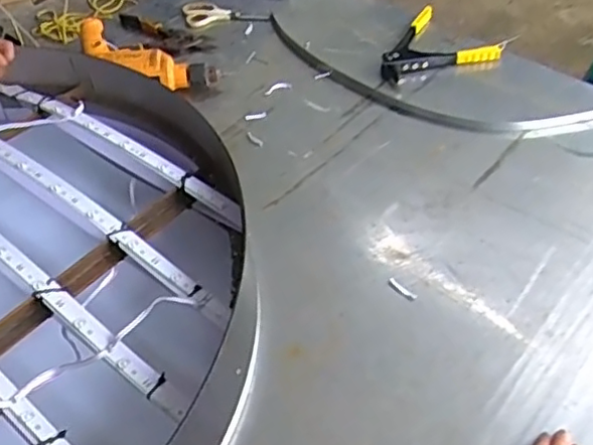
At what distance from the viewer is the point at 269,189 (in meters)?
1.058

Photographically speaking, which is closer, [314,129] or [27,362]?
[27,362]

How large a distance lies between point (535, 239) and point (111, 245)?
61.9 centimetres

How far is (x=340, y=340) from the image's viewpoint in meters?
0.863

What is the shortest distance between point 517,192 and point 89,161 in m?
0.695

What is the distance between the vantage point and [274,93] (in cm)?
127.1

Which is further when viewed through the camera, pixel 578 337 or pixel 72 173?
pixel 72 173

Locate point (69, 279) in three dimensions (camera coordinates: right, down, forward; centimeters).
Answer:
(-29.3, 7.3, 84.6)

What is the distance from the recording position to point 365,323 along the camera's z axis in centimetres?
88.0

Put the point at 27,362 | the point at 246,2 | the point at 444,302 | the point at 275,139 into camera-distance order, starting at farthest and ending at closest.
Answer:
the point at 246,2 → the point at 275,139 → the point at 444,302 → the point at 27,362

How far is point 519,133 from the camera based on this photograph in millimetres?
1179

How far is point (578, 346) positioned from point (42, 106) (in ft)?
2.895

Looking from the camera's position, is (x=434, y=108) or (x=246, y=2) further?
(x=246, y=2)

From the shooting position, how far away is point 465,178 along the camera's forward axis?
1080 mm

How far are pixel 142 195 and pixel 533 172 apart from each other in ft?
2.096

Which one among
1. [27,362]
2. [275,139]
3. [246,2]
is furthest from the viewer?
[246,2]

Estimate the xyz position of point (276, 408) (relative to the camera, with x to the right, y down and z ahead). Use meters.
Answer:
(-0.024, 0.226, 0.792)

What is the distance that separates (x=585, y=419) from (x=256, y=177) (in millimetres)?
603

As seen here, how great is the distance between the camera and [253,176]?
1076 millimetres

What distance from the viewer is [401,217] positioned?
1032mm

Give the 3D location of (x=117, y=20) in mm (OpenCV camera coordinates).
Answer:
(-404, -455, 1463)

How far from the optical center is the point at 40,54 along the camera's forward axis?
1.111 m

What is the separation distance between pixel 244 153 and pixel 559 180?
0.533m
